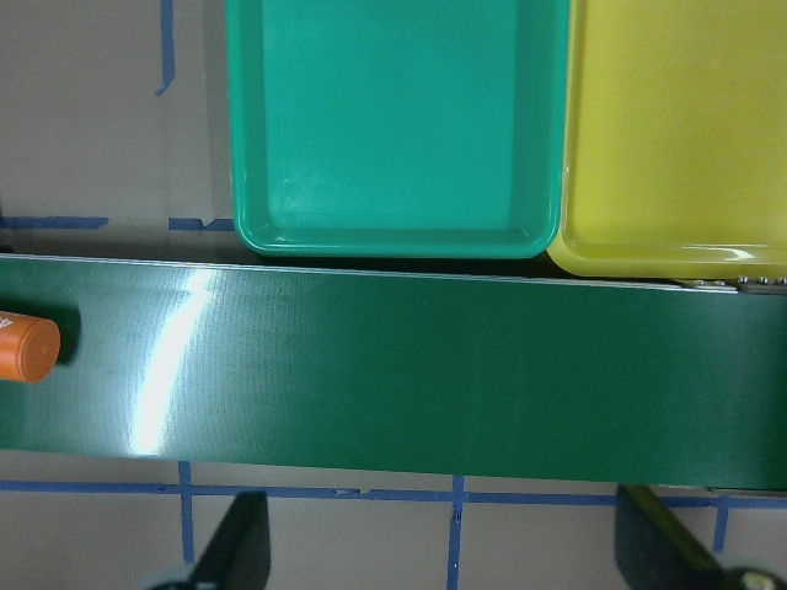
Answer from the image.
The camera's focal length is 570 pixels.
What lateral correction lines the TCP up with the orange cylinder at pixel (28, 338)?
10.4 in left, more or less.
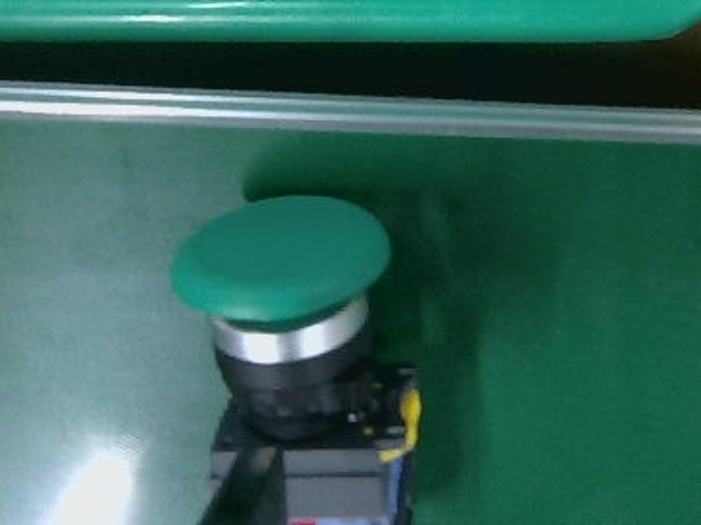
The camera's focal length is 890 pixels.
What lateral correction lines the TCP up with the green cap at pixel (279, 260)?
1.9 in left, more or less.
